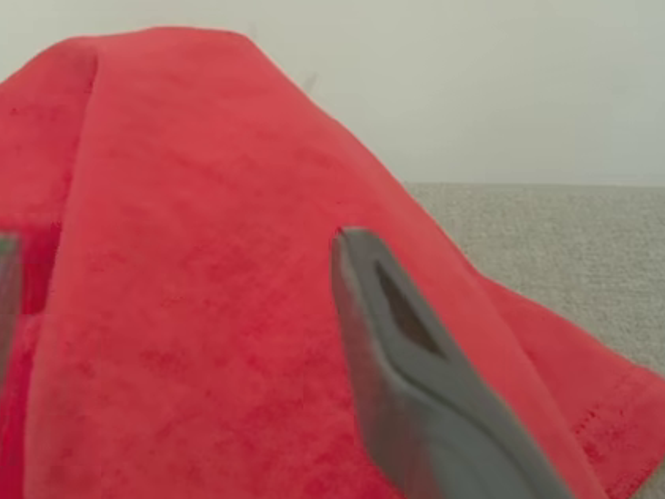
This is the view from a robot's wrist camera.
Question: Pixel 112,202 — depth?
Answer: 144 mm

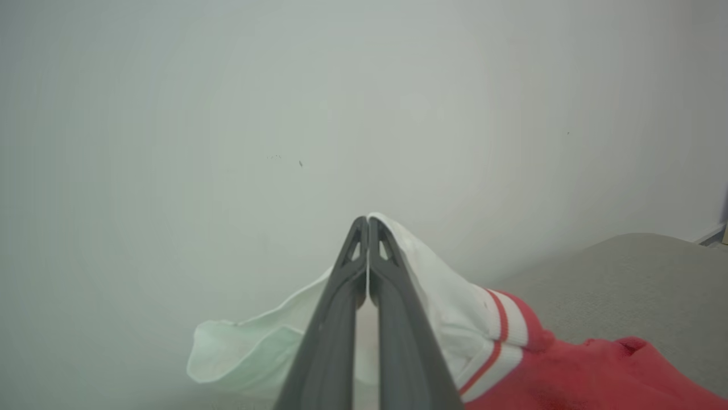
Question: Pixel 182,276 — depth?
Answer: 426 mm

